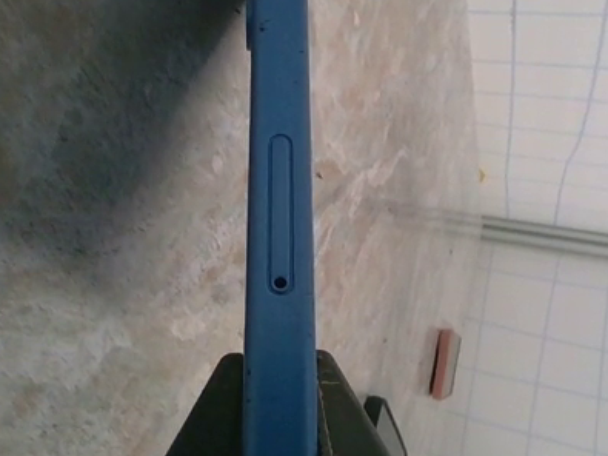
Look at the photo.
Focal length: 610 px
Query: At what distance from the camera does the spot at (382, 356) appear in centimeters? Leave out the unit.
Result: 40.5
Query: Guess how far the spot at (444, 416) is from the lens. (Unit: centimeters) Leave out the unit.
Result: 84.5
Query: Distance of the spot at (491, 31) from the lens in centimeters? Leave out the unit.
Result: 57.9
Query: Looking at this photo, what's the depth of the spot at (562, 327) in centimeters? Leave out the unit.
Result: 96.0
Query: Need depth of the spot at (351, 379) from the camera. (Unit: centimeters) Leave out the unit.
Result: 33.9
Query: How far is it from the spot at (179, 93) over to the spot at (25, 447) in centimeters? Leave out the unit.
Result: 8.1
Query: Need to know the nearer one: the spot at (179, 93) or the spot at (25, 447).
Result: spot at (25, 447)
